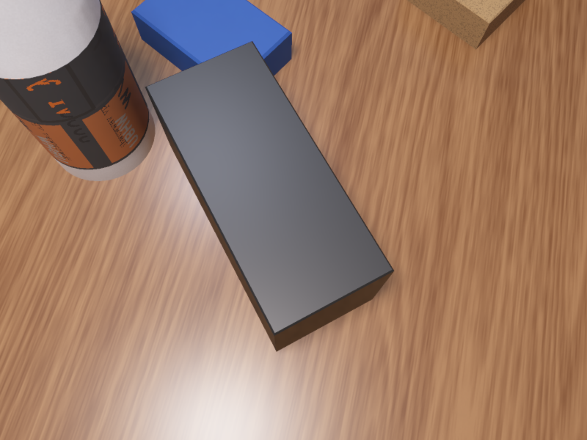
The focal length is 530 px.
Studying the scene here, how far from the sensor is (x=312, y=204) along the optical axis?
0.229m

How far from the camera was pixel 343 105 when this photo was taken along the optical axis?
31.7 cm

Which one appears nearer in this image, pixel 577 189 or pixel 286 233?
pixel 286 233

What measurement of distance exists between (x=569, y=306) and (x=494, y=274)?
0.041 m

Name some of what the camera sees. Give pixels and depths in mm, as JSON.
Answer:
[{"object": "block", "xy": [210, 31], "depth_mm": 301}]

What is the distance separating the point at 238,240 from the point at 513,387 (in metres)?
0.157

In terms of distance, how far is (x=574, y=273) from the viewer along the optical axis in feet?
0.930

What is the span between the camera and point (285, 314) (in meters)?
0.213

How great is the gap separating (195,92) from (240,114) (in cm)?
2.4

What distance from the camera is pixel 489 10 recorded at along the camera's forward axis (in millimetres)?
311

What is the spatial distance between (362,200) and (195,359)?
122 millimetres

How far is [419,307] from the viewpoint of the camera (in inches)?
10.87

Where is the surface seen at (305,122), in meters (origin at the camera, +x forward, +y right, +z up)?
(0.312, 0.007, 0.057)

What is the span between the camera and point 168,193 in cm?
29.6

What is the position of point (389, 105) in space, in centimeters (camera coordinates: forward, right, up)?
(31.7, 5.7, 6.8)

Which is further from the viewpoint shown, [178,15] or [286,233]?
[178,15]

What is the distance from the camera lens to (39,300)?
275 mm

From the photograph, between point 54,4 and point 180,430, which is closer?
point 54,4
